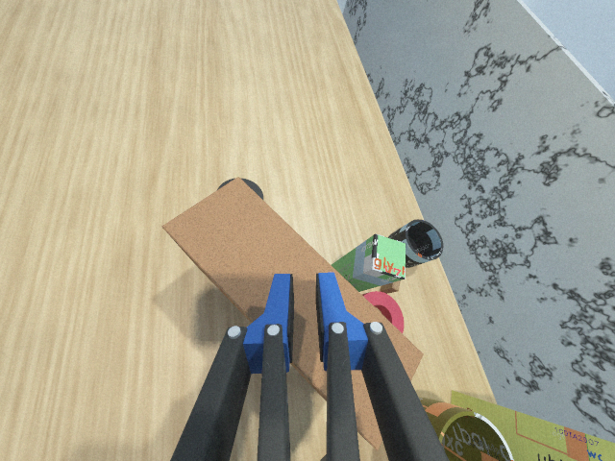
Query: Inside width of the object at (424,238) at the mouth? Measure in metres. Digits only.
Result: 0.051
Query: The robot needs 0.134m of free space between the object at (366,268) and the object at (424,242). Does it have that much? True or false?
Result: false
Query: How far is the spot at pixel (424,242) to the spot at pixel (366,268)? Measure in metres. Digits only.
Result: 0.188
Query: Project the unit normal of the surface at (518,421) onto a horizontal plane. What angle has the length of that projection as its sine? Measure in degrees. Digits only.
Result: 90
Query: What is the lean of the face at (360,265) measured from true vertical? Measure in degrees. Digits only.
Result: 0
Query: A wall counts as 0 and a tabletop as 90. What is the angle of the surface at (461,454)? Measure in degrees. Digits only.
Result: 7
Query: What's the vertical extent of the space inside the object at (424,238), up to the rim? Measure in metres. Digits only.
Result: 0.043
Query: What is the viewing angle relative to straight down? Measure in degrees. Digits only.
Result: 27
